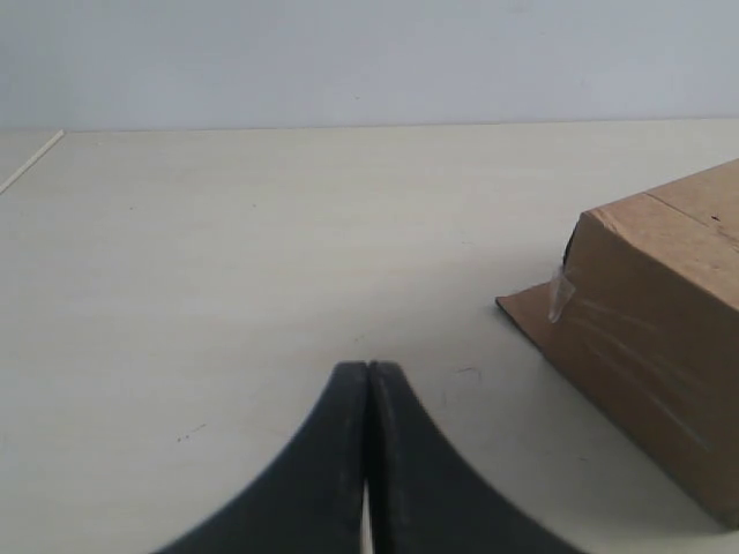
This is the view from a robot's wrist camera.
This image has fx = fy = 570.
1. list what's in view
A brown cardboard box with a bit of clear tape, a pale tabletop, a plain light wall or panel behind it, a thin pale strip at the far left, and the dark gripper fingers.
2. In three-dimensional space, how far apart are the spot at 267,449 and the spot at 394,392? Report lengths in centimeters. Round it. Spell it out.
Twenty-three centimetres
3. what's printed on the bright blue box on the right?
The box on the right is brown, not blue, and I can't see any print on it.
4. Range to the spot at 267,449? Report lengths in centimeters. Round it. Spell it out.
Thirty-one centimetres
5. I'd like the distance from the camera to the box at 664,347. Report lengths in centimeters. Round it. Spell it out.
Twenty-seven centimetres
6. What is the Euclidean distance between the box at 664,347 and the spot at 386,210? Report lengths in centimeters. Round it. Spell it out.
Twenty-eight centimetres
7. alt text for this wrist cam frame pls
Dark gripper fingers point over a pale, mostly empty tabletop with a brown cardboard box at the right edge.
